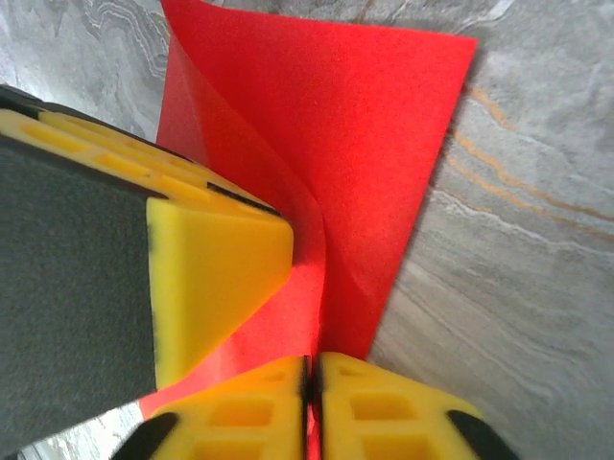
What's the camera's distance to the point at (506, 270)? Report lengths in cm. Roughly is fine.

7 centimetres

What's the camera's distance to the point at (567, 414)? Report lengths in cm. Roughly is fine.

7 centimetres

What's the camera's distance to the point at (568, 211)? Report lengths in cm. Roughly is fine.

6 centimetres

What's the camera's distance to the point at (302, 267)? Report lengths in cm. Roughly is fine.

9 centimetres

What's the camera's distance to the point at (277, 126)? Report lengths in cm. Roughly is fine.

9 centimetres

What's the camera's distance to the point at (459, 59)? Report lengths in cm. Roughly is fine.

7 centimetres

